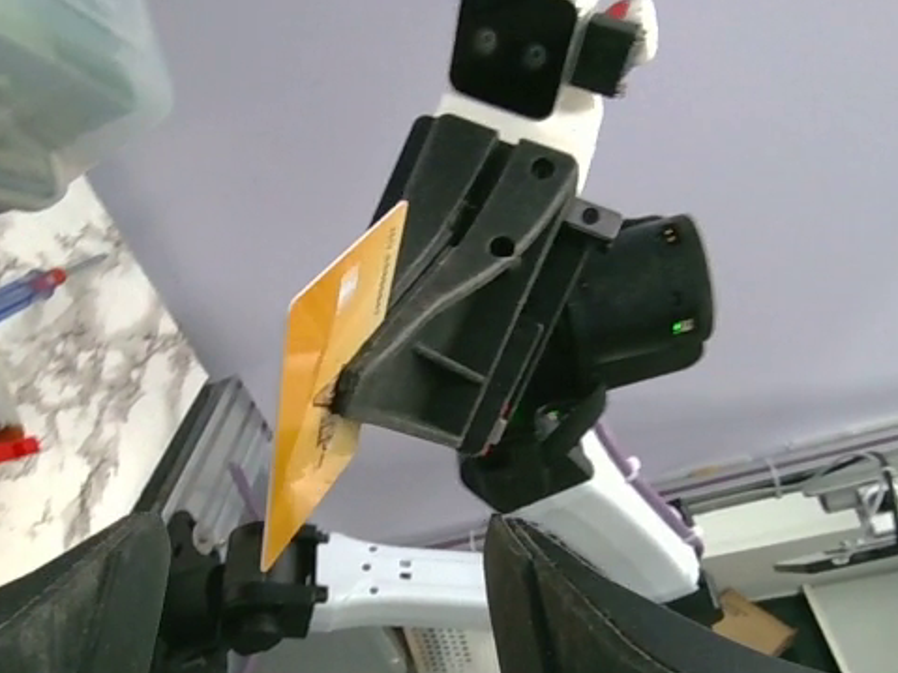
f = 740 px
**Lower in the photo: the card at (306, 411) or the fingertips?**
the fingertips

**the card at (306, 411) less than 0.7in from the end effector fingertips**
no

